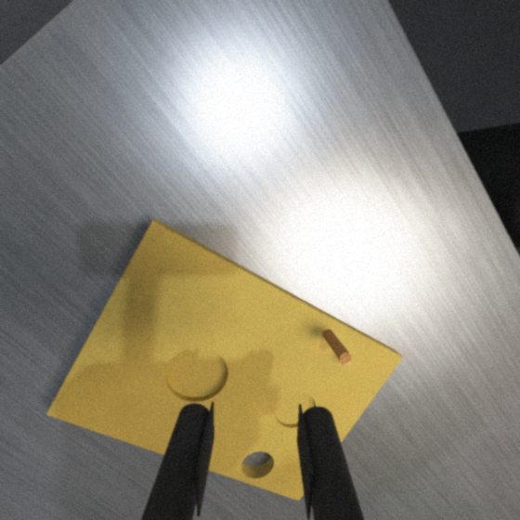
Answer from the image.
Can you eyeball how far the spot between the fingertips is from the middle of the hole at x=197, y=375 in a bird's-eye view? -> approximately 3.6 cm
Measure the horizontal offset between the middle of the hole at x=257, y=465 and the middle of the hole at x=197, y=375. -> approximately 8.0 cm
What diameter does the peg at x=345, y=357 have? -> approximately 0.6 cm
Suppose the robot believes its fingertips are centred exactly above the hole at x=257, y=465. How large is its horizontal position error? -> approximately 9.9 cm
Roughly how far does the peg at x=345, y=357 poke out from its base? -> approximately 2.6 cm
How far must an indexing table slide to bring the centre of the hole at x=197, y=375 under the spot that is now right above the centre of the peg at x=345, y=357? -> approximately 8.1 cm
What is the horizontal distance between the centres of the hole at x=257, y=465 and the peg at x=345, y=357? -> approximately 10.1 cm
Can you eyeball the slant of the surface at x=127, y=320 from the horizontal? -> approximately 0 deg
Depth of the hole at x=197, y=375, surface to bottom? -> approximately 0.4 cm
